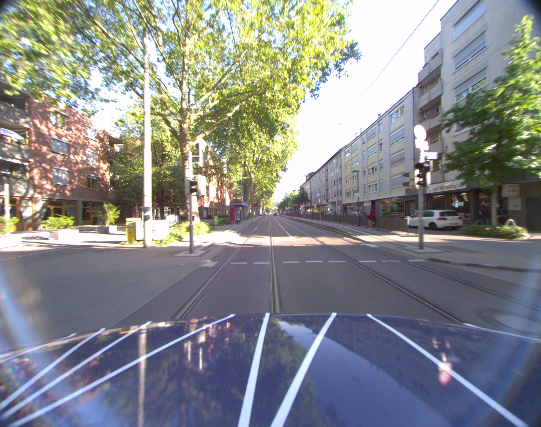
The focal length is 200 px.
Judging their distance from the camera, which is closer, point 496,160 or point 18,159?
point 496,160

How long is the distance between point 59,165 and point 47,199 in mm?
3875

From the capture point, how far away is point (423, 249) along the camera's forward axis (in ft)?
24.0

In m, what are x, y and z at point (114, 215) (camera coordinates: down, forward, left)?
(0.13, 16.14, 12.91)

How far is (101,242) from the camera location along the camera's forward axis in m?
11.8

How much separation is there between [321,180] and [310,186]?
16.0 metres

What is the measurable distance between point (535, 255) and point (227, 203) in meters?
73.8

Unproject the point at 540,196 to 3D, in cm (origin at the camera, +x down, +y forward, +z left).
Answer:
(-103, 1240, -1667)

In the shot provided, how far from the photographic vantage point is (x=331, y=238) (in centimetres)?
1242

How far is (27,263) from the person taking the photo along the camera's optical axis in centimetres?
707

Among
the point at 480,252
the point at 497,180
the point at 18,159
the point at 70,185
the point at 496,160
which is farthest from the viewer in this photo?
the point at 70,185

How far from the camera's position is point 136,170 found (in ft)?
89.9

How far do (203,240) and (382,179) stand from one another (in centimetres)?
2710

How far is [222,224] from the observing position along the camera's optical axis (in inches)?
872

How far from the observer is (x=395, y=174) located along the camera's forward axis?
25425mm

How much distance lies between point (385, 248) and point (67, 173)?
30.4 meters

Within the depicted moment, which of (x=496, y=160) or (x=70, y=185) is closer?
(x=496, y=160)

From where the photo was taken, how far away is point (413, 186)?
753 centimetres

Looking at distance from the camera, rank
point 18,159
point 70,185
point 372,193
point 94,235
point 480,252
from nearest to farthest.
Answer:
point 480,252, point 94,235, point 18,159, point 70,185, point 372,193

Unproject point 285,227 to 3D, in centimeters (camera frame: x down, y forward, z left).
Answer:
(148, 1984, -155)

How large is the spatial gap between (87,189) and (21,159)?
6481mm

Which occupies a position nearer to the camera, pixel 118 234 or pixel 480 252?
pixel 480 252

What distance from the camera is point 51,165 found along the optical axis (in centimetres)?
1946
